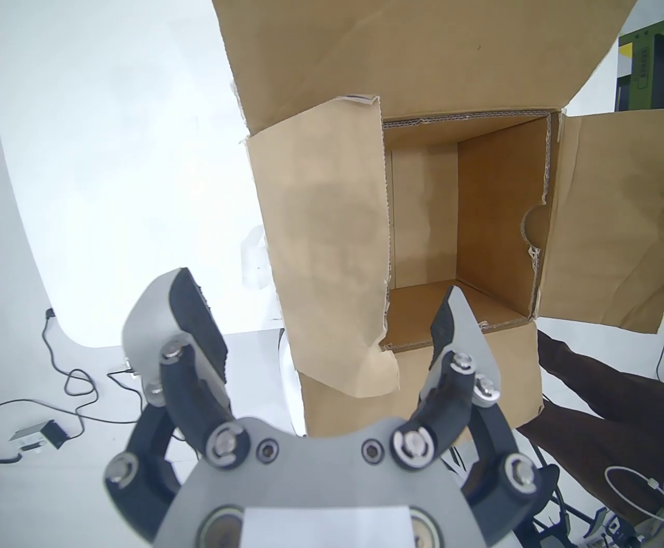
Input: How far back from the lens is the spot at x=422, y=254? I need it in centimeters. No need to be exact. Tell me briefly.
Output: Approximately 42 cm.
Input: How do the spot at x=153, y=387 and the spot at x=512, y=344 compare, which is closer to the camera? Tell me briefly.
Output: Going with the spot at x=153, y=387.
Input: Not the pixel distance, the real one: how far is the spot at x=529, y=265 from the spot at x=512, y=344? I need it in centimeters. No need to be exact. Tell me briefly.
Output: Close to 10 cm.
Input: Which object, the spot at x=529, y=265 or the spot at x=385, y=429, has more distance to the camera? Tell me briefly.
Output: Probably the spot at x=529, y=265.
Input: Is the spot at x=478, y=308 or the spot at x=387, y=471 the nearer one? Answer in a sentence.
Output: I'd say the spot at x=387, y=471.
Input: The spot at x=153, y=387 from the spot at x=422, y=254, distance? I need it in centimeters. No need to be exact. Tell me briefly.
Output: About 42 cm apart.
